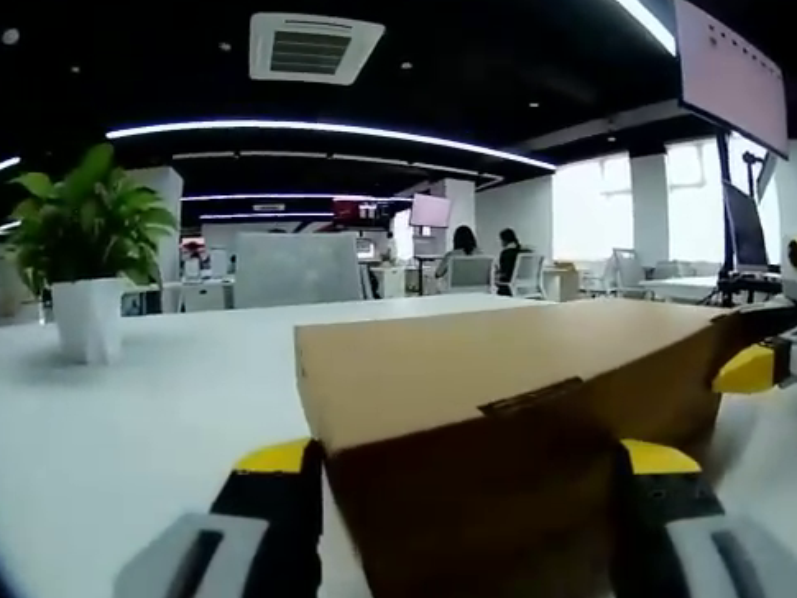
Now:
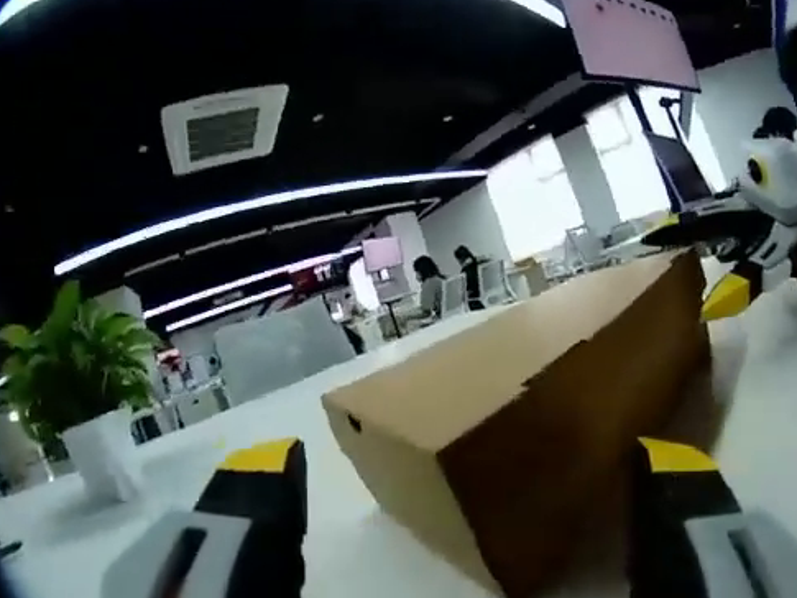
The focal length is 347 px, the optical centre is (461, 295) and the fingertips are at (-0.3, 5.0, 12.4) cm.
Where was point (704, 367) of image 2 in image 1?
[703, 438]
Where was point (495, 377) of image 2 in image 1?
[465, 379]
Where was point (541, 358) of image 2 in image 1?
[522, 382]
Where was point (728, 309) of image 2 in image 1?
[747, 384]
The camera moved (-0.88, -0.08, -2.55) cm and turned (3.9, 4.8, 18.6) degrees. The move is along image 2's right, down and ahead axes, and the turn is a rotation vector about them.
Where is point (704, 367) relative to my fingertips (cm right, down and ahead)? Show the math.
Same point in image 1: (703, 438)
Lens distortion: too large to triangulate
Estimated depth ≈ 23.8 cm
Right of the camera ≈ 20.8 cm
Down from the camera ≈ 6.2 cm
Offset = (right, down, depth) − fingertips = (20.8, 6.2, 23.8) − (-0.3, 5.0, 12.4) = (21.1, 1.2, 11.4) cm
Would closing now pinch that exact spot? no
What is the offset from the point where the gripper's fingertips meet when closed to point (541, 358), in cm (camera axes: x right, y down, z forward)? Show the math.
Same point in image 1: (522, 382)
Lens distortion: too large to triangulate
Estimated depth ≈ 14.0 cm
Right of the camera ≈ 3.3 cm
Down from the camera ≈ 2.7 cm
Offset = (right, down, depth) − fingertips = (3.3, 2.7, 14.0) − (-0.3, 5.0, 12.4) = (3.6, -2.3, 1.6) cm
Would closing now pinch that exact spot? no
